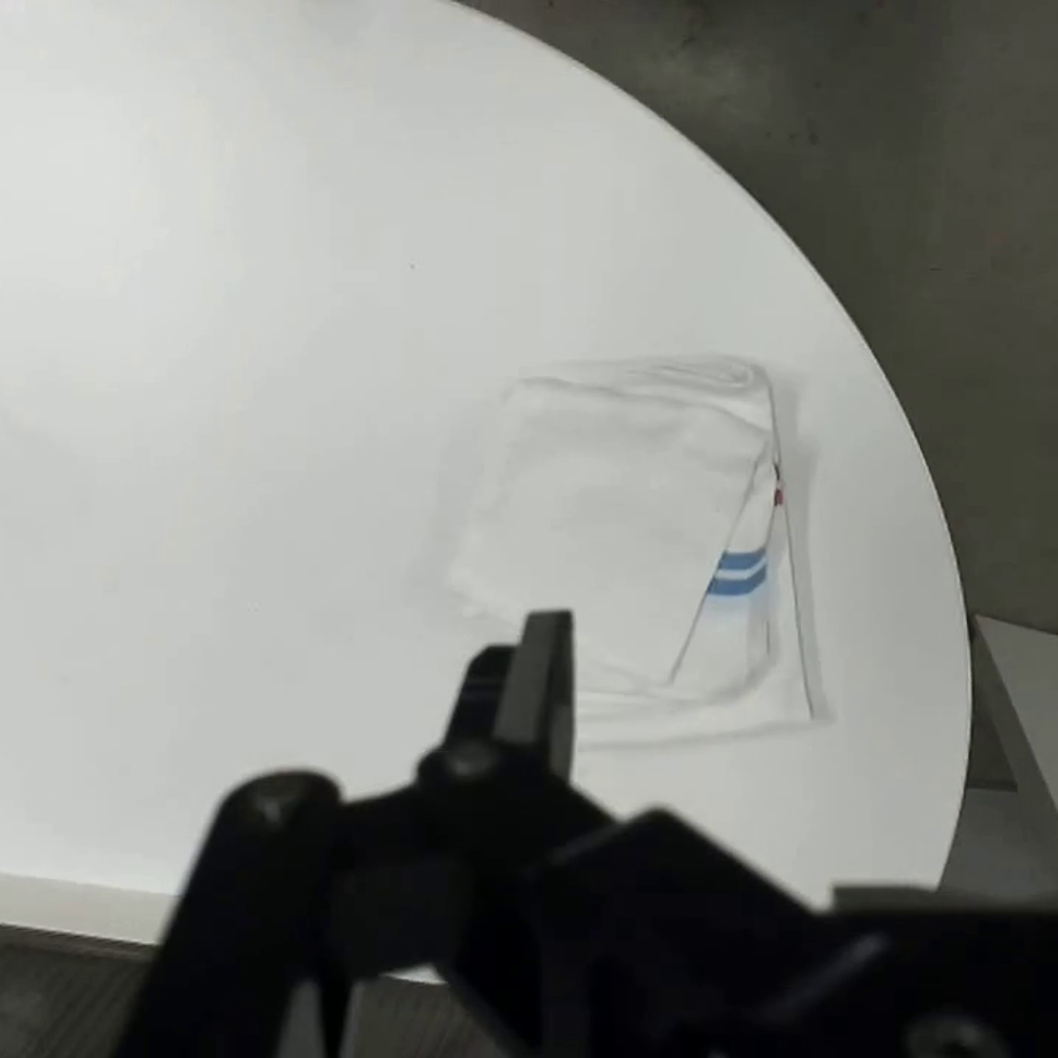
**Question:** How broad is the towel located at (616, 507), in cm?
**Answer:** 21.5cm

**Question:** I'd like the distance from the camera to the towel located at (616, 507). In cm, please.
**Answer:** 62.7cm

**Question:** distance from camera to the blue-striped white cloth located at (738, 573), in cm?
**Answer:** 63.4cm

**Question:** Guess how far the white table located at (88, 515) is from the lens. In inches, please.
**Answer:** 27.0in

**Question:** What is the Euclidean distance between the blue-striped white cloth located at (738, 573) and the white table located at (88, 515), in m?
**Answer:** 0.414m

